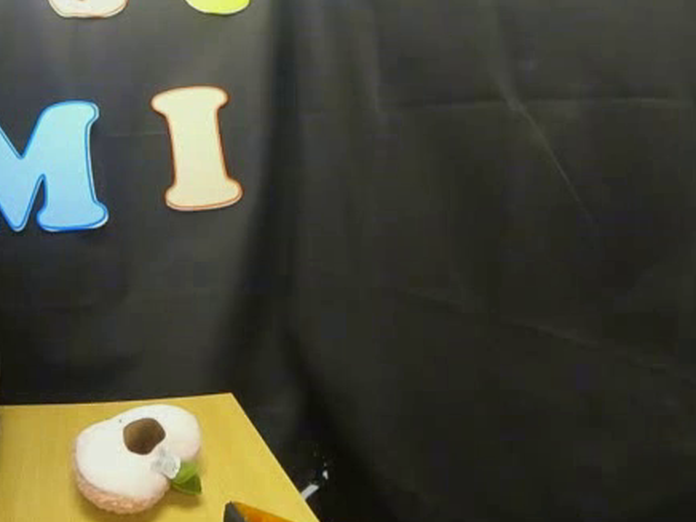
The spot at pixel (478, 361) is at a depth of 29.6 inches.
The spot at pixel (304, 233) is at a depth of 41.2 inches.
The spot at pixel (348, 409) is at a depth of 36.7 inches.
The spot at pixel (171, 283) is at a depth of 37.5 inches.
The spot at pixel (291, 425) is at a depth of 43.7 inches.
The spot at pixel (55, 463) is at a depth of 24.7 inches.
